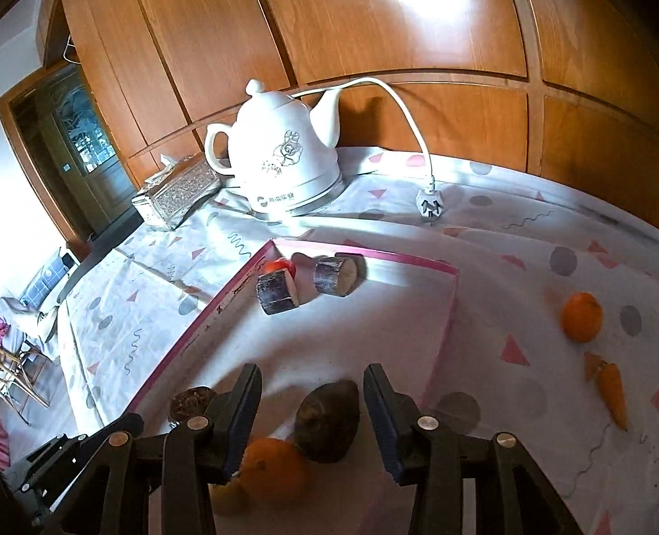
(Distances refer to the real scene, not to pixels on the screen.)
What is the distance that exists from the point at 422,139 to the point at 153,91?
2.578 feet

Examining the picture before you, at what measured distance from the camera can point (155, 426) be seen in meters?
0.164

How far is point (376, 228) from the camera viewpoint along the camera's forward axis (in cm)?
27.8

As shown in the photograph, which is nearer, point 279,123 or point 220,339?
point 220,339

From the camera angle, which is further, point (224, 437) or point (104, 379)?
point (104, 379)

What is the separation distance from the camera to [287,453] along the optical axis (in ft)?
0.384

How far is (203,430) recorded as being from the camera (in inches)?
2.52

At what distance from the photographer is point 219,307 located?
23.0cm

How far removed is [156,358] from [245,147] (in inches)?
10.68

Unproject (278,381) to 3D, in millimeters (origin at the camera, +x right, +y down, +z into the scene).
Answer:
(-36, 81, 183)

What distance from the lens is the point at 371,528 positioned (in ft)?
0.321

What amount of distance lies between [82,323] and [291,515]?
0.457 meters

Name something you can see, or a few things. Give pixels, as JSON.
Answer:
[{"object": "round orange mandarin", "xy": [581, 317]}, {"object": "pink-rimmed shallow tray", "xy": [445, 323]}]

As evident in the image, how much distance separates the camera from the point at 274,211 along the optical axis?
0.369 m

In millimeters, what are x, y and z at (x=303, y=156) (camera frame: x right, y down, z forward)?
(-31, -137, 323)

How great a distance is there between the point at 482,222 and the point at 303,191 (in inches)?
8.73

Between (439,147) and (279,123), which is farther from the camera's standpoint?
(439,147)

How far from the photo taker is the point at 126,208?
3.022 m
